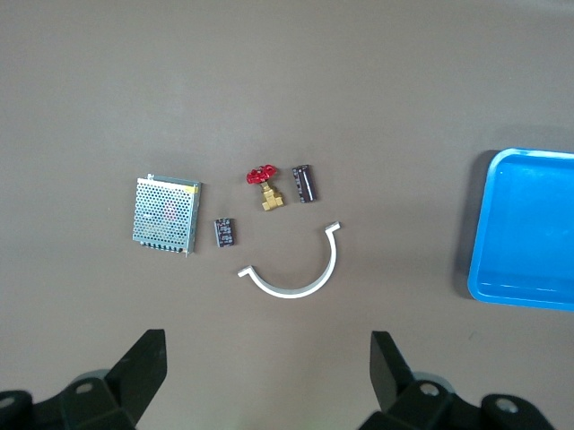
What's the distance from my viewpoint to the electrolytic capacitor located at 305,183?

58.2 centimetres or so.

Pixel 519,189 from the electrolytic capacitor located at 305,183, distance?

Around 36.9 centimetres, point to point.

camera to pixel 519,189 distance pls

Somewhere near 59.2 centimetres.

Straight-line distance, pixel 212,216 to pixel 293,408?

About 40.7 centimetres apart.

